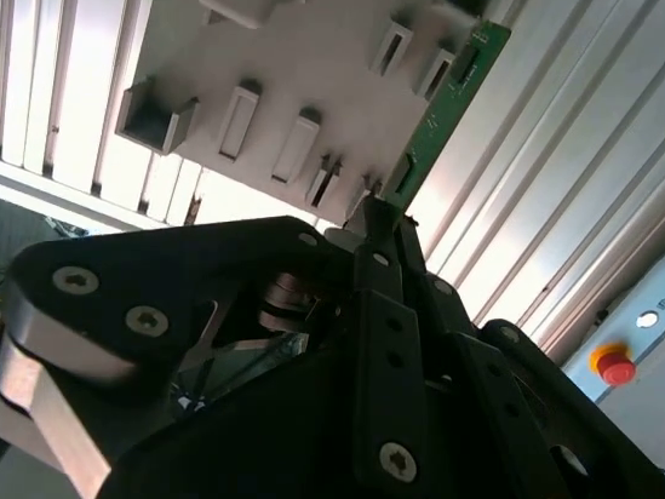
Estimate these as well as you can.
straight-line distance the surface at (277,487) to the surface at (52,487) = 202.6 cm
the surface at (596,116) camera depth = 35.0 cm
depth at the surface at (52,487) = 166.4 cm
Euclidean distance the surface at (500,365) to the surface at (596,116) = 32.6 cm
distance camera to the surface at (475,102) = 35.1 cm
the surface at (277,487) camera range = 6.3 cm
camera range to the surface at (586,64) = 33.3 cm
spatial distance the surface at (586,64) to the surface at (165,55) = 29.8 cm
